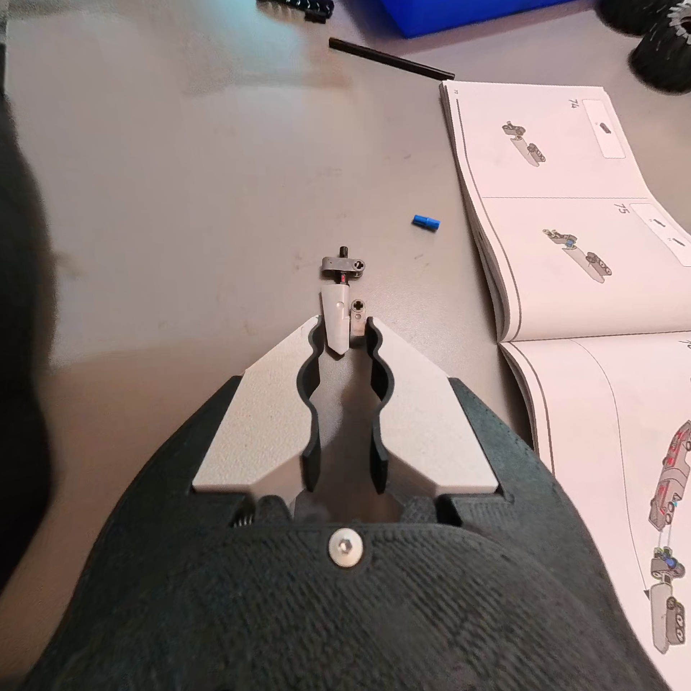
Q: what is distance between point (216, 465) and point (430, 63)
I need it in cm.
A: 29.7 cm
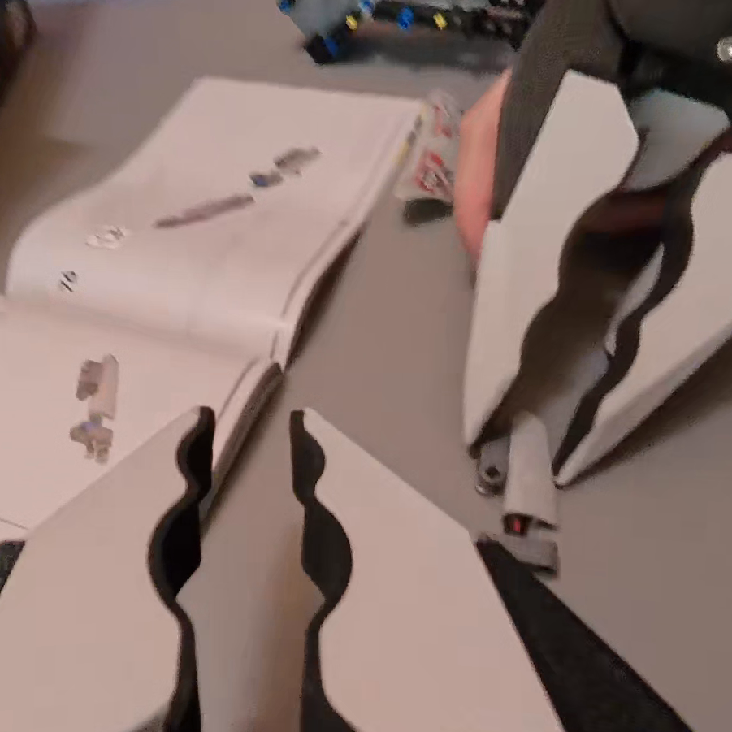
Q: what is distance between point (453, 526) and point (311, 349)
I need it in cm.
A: 15.6 cm
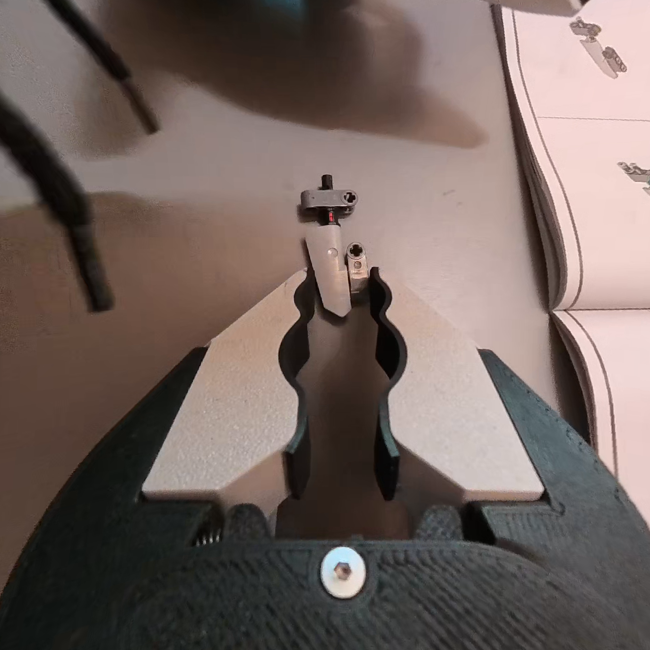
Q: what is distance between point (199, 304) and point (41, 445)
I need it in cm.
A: 7.2 cm
